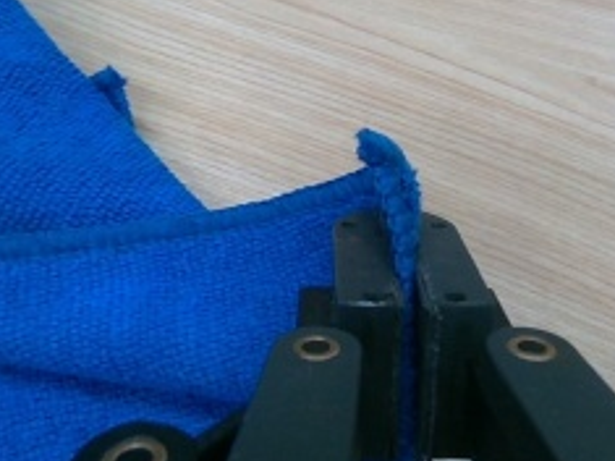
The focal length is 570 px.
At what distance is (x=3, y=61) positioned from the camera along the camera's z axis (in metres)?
0.163

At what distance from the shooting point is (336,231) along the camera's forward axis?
96 mm

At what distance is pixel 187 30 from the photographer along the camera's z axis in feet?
0.627

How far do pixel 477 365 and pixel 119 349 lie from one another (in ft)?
0.204

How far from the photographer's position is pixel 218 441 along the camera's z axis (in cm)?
6.3

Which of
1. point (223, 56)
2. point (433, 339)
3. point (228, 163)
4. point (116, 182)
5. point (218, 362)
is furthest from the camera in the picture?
point (223, 56)

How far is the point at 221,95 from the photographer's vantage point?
17.6 centimetres

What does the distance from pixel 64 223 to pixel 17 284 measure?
2.1 centimetres

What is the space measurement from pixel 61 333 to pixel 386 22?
0.473 feet

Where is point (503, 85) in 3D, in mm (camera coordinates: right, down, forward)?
(62, -46, 176)

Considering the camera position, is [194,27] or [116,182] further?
[194,27]

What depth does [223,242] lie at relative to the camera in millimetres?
119

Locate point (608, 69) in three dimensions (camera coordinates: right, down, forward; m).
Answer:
(0.098, -0.052, 0.178)

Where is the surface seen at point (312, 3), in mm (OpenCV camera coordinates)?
(2, -79, 197)

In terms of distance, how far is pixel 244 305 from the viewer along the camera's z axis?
4.27 inches

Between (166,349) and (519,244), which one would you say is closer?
(166,349)

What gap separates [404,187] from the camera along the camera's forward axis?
9.6 cm

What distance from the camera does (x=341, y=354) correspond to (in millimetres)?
69

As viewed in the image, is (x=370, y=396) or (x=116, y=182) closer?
(x=370, y=396)

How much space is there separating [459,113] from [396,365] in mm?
112

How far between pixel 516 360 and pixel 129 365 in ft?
0.217

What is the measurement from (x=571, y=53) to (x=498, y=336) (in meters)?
0.148

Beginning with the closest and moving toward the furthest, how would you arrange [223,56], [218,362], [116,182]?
[218,362] < [116,182] < [223,56]
